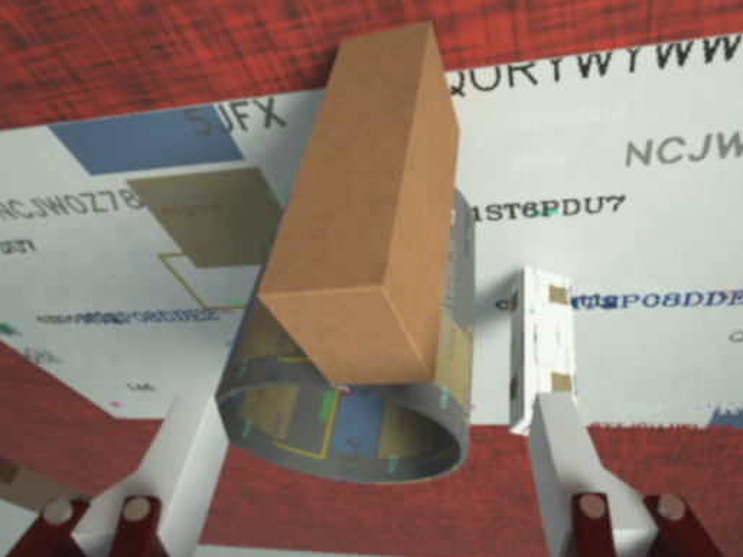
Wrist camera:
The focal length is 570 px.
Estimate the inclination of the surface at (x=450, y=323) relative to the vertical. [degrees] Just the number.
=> 1
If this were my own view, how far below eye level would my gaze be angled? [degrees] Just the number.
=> 36
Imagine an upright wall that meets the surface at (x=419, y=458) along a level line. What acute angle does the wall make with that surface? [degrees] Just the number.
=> 0
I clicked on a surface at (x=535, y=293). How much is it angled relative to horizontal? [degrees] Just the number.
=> 90
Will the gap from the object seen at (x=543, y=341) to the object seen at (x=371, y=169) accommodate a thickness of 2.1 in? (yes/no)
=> yes
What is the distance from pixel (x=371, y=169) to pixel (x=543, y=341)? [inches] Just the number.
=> 6.1
